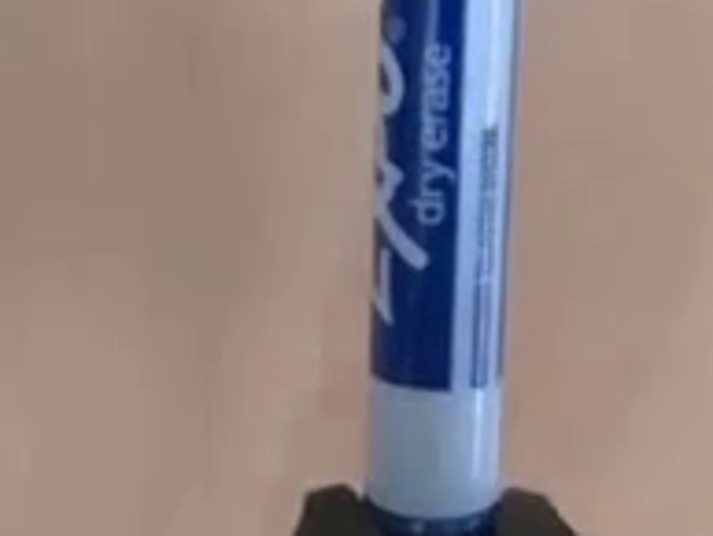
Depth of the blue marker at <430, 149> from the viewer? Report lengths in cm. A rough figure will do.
About 9 cm.
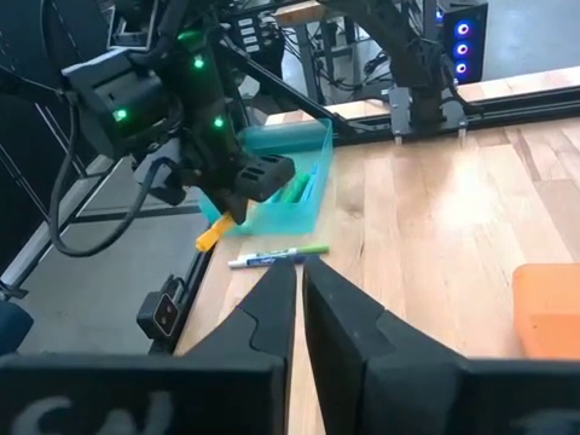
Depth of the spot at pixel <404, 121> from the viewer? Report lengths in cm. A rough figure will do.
About 75 cm.
